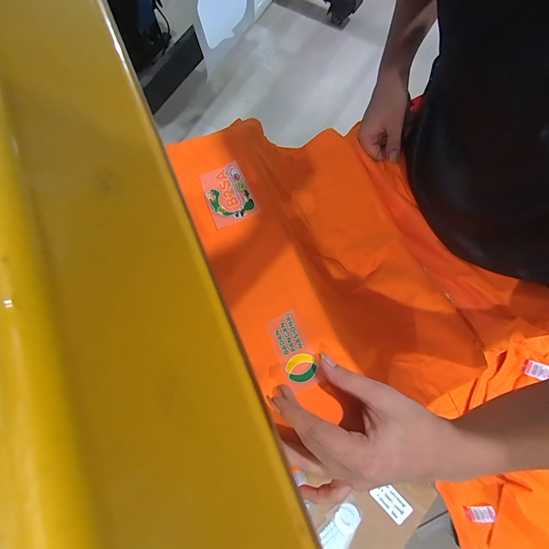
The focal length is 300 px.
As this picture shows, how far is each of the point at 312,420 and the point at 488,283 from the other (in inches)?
12.44

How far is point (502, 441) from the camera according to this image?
24.8 centimetres

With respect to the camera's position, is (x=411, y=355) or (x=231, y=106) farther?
(x=231, y=106)

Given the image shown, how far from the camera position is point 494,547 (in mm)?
565

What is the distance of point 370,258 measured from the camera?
45.1 centimetres

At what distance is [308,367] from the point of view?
0.295 meters

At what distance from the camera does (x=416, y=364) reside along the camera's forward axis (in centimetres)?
42.4

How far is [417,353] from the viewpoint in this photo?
426 mm

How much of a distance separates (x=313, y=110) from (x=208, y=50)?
0.558 m

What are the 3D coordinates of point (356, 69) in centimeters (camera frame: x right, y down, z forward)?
(36.7, -92.2, 133.3)

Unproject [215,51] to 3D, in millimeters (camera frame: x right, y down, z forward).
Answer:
(-181, -680, 907)

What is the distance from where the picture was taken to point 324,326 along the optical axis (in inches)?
12.25

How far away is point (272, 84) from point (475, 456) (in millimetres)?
1568

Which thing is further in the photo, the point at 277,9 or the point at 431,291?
the point at 277,9

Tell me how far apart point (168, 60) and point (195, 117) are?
1.338ft

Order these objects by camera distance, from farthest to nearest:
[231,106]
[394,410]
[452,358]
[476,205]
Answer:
[231,106]
[452,358]
[476,205]
[394,410]

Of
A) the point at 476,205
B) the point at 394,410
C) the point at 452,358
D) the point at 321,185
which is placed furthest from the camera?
the point at 321,185

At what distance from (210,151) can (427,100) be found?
32.3 cm

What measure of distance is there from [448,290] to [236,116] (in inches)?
50.36

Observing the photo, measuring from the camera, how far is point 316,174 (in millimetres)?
510

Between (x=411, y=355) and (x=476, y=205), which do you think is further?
(x=411, y=355)

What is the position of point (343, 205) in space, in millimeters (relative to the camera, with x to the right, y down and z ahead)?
(113, -112, 485)

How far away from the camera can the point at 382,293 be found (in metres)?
0.436
